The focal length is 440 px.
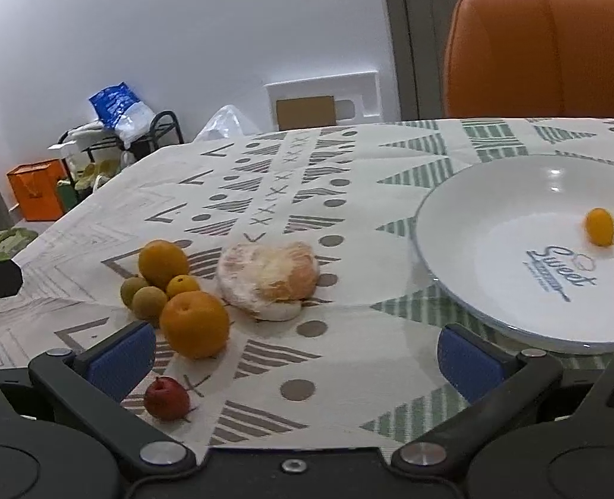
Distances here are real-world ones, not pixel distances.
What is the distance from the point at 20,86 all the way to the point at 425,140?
2.516 m

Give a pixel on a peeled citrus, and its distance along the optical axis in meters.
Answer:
(269,279), 0.282 meters

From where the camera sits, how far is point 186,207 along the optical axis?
44.0 cm

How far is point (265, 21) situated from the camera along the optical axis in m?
1.632

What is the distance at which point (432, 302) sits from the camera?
10.56 inches

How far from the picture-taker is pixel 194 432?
0.217m

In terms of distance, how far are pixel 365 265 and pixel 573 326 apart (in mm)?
150

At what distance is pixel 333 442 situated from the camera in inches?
7.93

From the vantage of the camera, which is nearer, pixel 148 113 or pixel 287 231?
pixel 287 231

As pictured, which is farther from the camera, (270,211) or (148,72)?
(148,72)

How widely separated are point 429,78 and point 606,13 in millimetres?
1036

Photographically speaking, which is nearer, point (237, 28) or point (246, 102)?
point (237, 28)

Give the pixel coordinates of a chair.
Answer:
(561,57)

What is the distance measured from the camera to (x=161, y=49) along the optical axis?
1789 millimetres

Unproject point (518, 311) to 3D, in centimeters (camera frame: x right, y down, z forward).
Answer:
(12.5, 3.8, 24.2)

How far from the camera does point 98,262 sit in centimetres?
37.5

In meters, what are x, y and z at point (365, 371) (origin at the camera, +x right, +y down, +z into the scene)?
(0.032, 0.067, 0.236)

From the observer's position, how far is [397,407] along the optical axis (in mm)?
211

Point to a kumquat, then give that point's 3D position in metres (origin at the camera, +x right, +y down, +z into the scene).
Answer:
(601, 226), at (0.206, -0.012, 0.262)

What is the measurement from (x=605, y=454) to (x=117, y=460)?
0.074 meters

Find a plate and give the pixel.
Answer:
[459,207]
